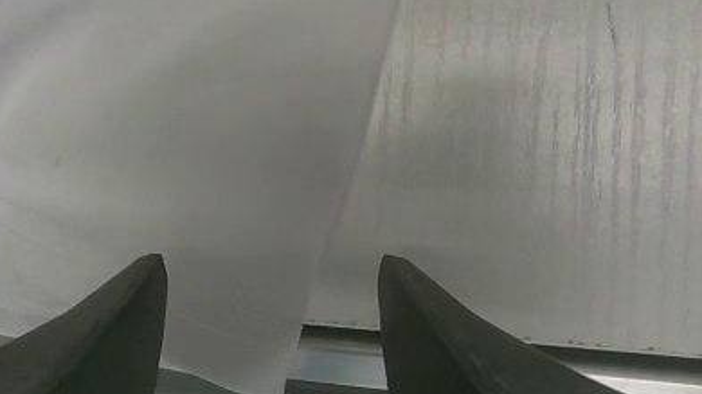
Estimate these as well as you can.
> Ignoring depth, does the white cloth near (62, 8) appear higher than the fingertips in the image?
yes
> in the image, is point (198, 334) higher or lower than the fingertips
lower
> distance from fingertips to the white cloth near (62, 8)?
94 mm
